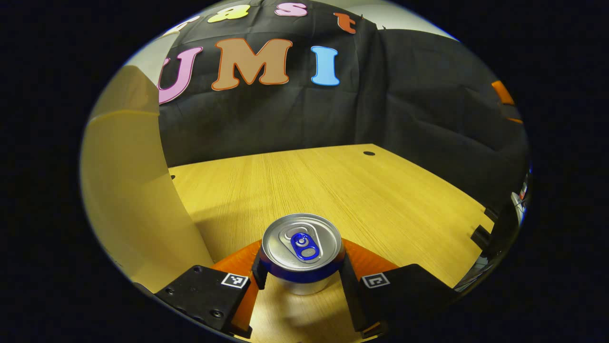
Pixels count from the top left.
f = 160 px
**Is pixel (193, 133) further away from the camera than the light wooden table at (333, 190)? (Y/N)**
Y

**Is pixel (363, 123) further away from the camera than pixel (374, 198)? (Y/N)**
Y

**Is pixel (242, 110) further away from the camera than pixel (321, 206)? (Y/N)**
Y

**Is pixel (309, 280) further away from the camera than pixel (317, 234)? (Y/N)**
N

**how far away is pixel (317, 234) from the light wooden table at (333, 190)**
0.270 m

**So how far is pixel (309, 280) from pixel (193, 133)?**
0.664 m

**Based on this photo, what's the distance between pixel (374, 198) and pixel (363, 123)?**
0.521 m

